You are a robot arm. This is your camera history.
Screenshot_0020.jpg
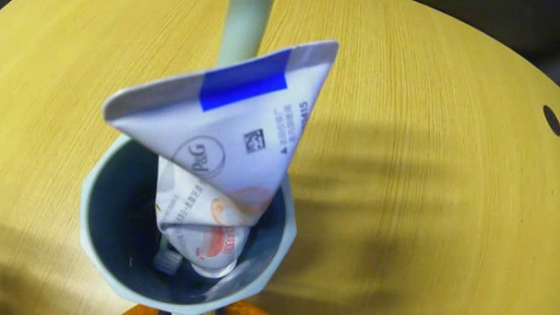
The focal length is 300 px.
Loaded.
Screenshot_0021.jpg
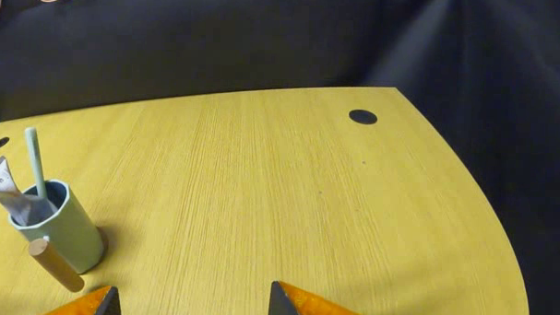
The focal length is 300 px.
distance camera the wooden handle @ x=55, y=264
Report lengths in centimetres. 18.9 cm
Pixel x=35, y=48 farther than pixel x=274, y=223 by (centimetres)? 13.0 cm
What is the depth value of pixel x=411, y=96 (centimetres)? 67.8 cm
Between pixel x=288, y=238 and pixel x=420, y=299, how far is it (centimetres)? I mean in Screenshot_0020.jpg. 17.0 cm
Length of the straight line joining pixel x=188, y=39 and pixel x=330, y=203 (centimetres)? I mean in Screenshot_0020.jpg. 22.1 cm
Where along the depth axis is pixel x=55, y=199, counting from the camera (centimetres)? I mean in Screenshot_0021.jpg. 25.4 cm
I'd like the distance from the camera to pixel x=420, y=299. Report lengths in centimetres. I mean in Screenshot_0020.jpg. 18.9 cm
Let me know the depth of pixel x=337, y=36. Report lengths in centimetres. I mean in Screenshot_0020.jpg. 29.5 cm
